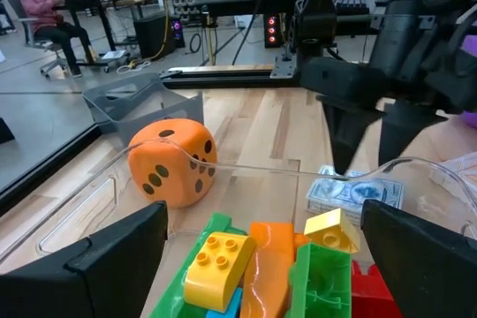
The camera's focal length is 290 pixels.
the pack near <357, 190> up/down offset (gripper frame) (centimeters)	down by 8
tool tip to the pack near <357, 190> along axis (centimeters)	19
